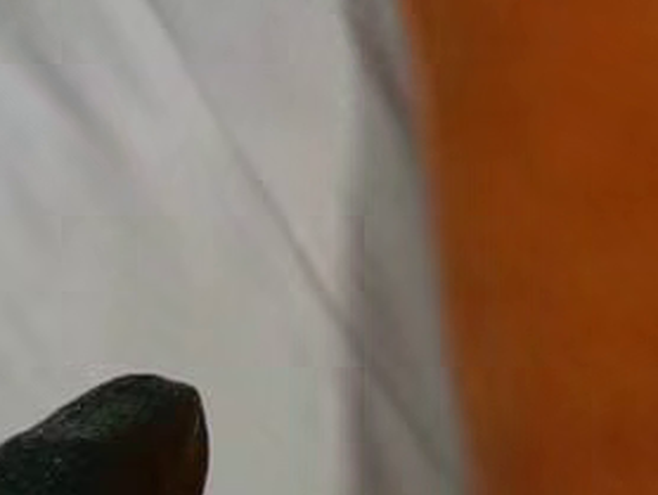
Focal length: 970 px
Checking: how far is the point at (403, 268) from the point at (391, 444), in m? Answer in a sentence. The point at (403, 268) and the point at (391, 444) are 0.068 m apart.
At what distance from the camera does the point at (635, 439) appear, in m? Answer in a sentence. In camera coordinates, the point at (635, 439) has a depth of 0.185 m.
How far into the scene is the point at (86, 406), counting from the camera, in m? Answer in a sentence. The point at (86, 406) appears at a camera distance of 0.091 m.
